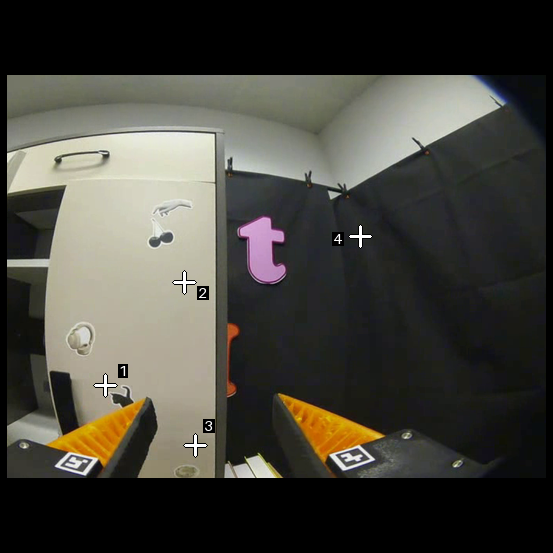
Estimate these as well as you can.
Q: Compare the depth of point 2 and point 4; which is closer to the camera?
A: point 2
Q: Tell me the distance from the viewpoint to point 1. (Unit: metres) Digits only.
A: 0.251
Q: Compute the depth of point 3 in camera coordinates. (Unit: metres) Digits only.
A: 0.290
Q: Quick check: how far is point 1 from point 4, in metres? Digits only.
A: 1.044
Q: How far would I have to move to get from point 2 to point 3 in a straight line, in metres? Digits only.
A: 0.298
